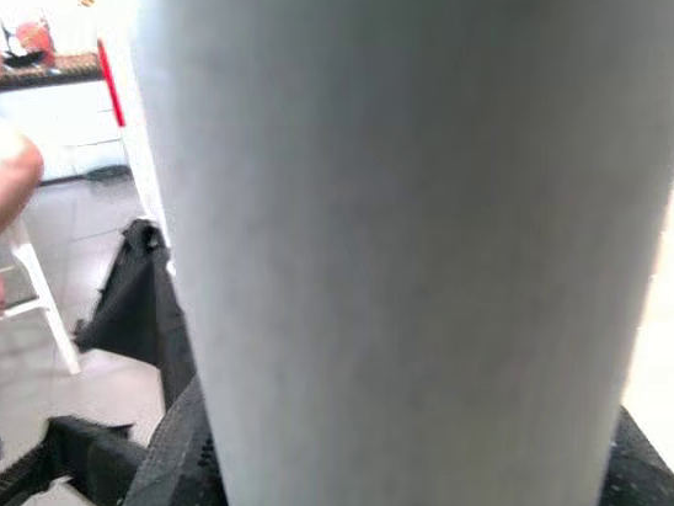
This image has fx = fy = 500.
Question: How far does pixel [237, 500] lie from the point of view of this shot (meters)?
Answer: about 0.061 meters

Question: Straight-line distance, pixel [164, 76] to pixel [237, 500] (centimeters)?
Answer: about 5.0 centimeters

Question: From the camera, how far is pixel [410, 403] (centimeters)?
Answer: about 4.8 centimeters

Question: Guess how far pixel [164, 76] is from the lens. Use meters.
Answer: about 0.045 meters

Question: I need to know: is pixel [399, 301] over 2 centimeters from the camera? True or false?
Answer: true

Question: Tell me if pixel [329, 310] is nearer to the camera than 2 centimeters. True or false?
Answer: false

